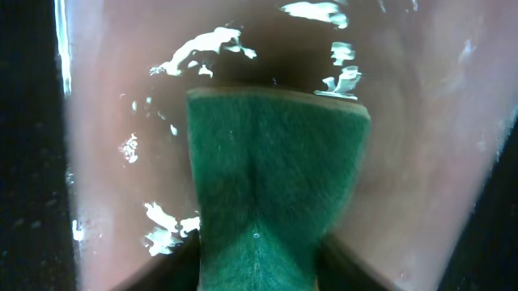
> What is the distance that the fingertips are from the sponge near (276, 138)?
Approximately 4.0 centimeters.
